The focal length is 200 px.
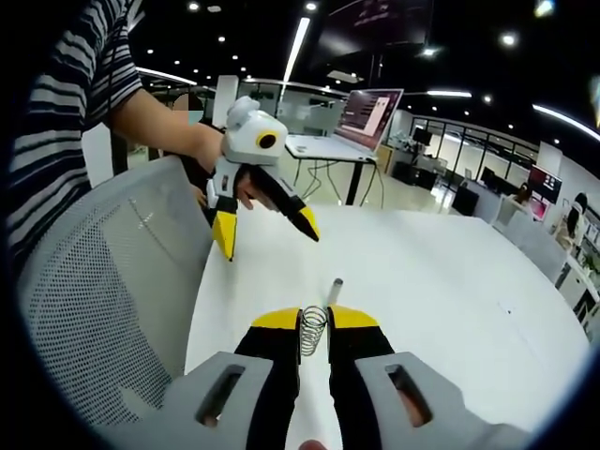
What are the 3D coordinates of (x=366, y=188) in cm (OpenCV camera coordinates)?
(100.9, -58.7, 331.2)

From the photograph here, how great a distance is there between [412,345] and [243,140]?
0.343m

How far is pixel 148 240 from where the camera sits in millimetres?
202

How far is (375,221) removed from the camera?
534 millimetres

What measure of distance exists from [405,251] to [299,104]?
542.1cm

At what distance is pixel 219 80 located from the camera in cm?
382.8

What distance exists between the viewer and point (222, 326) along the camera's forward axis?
7.99 inches

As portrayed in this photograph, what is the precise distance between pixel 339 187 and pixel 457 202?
2872 millimetres

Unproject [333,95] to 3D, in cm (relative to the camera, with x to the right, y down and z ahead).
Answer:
(71.2, -356.1, 470.8)

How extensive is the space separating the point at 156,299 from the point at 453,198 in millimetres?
5113

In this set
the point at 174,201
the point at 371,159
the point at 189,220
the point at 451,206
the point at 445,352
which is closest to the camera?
the point at 445,352

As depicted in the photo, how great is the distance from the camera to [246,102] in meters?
0.206

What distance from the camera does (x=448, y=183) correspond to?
418.7cm

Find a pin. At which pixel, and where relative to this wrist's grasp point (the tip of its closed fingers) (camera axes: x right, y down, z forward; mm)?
[335, 289], offset (29, 18, 102)

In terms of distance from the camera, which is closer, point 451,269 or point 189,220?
point 189,220

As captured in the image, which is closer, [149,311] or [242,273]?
[149,311]

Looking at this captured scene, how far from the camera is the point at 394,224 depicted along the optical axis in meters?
0.536

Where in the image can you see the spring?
(313, 330)

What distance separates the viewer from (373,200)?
298.9cm
